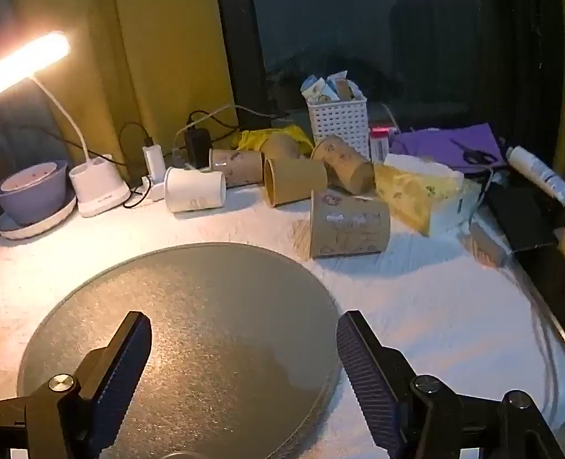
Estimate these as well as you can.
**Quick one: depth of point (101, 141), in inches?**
around 21.8 in

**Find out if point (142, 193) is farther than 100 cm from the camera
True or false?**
false

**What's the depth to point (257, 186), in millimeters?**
around 563 mm

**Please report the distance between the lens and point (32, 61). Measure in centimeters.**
around 33.9 cm

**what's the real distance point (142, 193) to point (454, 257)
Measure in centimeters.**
around 51.9 cm

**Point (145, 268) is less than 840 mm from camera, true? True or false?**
true

